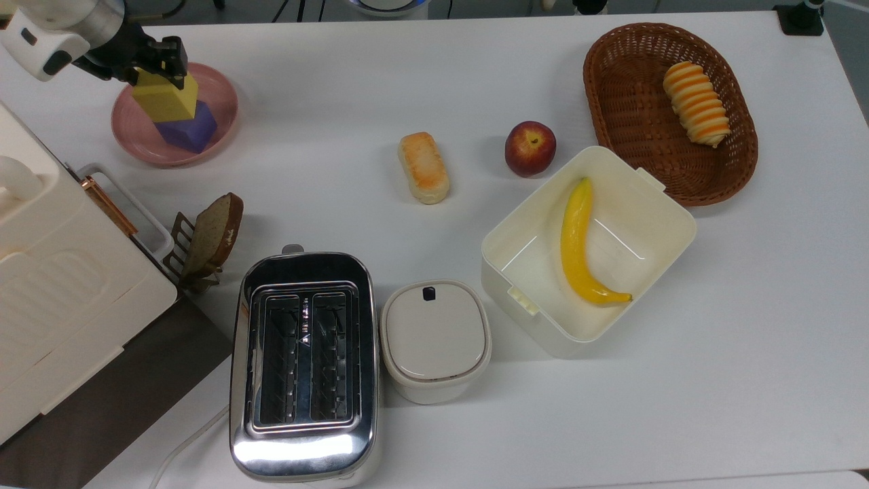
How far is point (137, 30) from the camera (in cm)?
71.1
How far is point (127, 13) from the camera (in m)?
0.69
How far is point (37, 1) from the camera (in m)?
0.57
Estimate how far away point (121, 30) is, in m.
0.68
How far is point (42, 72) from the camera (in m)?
0.64
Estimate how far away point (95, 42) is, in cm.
65.5
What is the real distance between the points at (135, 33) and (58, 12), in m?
0.11
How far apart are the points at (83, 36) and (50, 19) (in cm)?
3.7
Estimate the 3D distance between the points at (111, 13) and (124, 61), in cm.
7.8
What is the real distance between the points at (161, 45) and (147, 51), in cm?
1.9
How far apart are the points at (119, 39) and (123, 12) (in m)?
0.03
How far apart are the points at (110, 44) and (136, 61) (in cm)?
6.8
